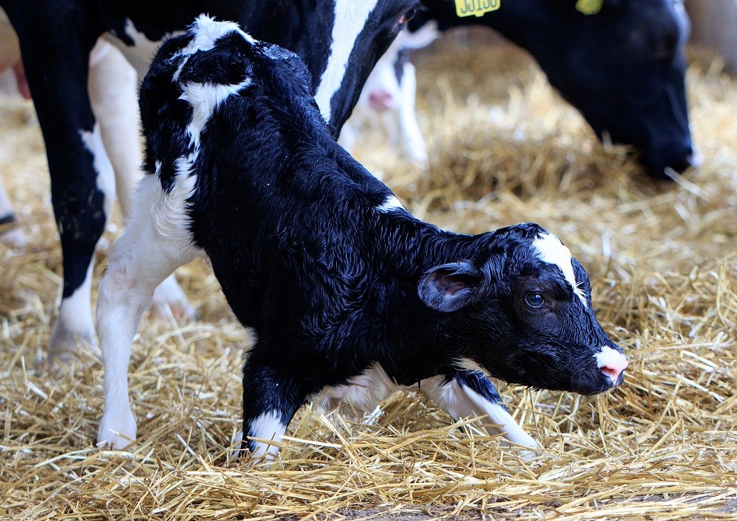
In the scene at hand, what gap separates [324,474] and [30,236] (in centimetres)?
666

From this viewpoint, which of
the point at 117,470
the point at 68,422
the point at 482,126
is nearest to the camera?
the point at 117,470

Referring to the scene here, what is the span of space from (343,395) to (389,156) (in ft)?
28.9

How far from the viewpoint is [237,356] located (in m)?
7.71

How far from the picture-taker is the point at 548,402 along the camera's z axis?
6449mm

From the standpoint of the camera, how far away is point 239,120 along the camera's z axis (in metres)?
5.45

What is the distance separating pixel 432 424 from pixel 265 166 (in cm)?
101

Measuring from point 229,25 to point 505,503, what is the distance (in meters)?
1.92

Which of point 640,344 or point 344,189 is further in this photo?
point 640,344

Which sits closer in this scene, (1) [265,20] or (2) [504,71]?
(1) [265,20]

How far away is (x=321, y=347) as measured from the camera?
4.90 metres

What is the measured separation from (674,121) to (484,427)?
19.6ft

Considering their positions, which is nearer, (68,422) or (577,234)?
(68,422)

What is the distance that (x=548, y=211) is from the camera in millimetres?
10812

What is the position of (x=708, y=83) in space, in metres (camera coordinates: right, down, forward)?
(2.98, -1.56, 16.62)

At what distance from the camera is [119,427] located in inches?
241

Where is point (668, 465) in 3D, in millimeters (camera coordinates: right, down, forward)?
(806, 552, 5094)

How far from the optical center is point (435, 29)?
1116cm

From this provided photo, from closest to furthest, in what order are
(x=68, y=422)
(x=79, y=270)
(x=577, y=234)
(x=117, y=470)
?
(x=117, y=470)
(x=68, y=422)
(x=79, y=270)
(x=577, y=234)

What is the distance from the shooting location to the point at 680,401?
6.00 metres

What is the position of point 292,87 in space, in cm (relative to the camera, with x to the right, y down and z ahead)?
(-23, -51, 562)

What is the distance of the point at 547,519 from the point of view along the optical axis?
4.47m

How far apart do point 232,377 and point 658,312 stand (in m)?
1.60
